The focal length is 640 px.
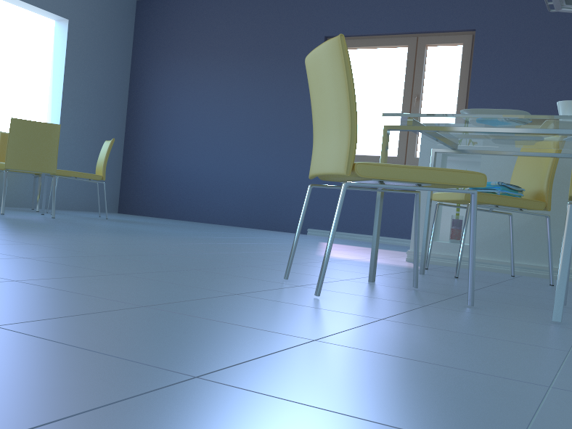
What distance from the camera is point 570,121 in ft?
6.52

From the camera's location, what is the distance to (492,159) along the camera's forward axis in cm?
347

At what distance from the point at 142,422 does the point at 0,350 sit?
0.33 metres

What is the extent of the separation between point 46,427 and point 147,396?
140 mm

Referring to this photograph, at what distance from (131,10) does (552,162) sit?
592 cm

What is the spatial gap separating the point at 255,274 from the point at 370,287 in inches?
15.0

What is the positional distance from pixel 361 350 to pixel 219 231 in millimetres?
4290

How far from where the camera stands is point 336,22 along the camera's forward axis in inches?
250

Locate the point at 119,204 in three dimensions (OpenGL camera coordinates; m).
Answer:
(-1.96, 0.12, -7.59)

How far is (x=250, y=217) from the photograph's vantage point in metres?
6.74

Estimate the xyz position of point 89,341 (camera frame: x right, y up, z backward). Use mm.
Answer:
(-294, -190, -960)

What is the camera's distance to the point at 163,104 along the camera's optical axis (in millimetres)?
7329

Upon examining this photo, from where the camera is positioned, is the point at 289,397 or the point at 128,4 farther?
the point at 128,4

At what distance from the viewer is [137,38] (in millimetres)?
7546

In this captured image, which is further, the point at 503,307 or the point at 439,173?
the point at 503,307

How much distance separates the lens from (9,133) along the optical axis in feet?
15.2

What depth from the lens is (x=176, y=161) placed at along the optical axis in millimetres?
7220

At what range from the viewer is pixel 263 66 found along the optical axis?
673 centimetres

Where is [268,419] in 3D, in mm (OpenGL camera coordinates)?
(-19, -218, -683)

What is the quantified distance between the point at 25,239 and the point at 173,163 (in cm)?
463

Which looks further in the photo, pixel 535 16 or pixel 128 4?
pixel 128 4

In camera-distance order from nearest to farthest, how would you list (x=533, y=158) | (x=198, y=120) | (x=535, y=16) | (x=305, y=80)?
1. (x=533, y=158)
2. (x=535, y=16)
3. (x=305, y=80)
4. (x=198, y=120)

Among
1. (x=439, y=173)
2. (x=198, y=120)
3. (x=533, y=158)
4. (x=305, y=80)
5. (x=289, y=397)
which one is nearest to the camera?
(x=289, y=397)
